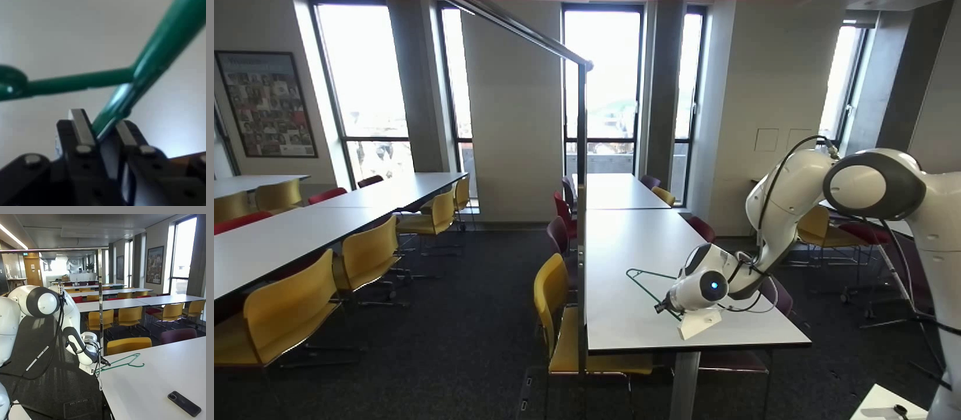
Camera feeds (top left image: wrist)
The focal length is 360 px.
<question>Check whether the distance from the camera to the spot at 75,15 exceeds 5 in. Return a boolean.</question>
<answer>true</answer>
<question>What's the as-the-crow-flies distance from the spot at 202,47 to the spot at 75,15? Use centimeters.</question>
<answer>approximately 9.2 cm</answer>
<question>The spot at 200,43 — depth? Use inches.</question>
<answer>approximately 10.5 in</answer>
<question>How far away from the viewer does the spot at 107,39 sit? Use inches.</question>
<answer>approximately 10.8 in</answer>
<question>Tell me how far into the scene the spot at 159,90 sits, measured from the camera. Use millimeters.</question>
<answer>approximately 344 mm</answer>
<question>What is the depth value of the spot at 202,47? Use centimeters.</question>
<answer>approximately 27.3 cm</answer>
